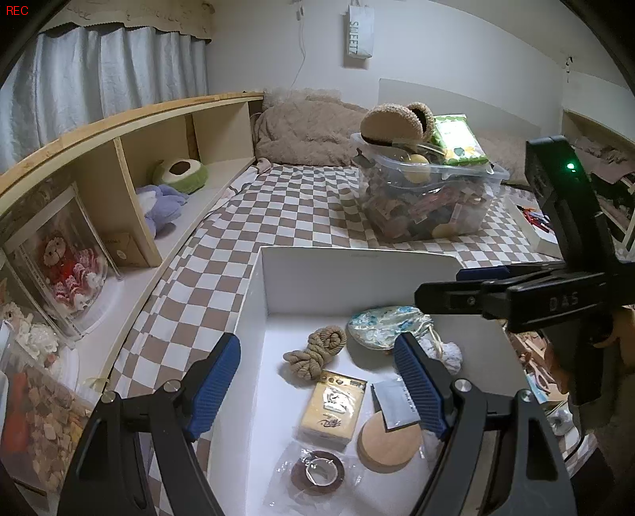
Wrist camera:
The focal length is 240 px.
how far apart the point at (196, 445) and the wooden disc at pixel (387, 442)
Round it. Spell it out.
Twenty-one centimetres
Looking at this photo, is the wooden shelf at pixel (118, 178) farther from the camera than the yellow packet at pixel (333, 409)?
Yes
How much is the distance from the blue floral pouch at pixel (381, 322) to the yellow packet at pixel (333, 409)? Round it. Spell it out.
Fourteen centimetres
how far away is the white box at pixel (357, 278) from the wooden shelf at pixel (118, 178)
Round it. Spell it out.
Thirty-nine centimetres
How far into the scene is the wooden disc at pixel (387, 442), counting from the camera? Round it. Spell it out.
Twenty centimetres
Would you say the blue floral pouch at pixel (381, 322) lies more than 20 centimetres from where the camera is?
Yes
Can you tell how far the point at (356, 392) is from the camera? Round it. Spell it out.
Twenty-four centimetres
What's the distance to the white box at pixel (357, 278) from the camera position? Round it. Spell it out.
Thirty-one centimetres
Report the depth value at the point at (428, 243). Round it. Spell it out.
Fifty-four centimetres
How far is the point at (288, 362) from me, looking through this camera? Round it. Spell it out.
Twenty-nine centimetres
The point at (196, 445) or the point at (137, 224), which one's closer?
The point at (196, 445)
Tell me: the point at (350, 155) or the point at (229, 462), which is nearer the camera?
The point at (229, 462)
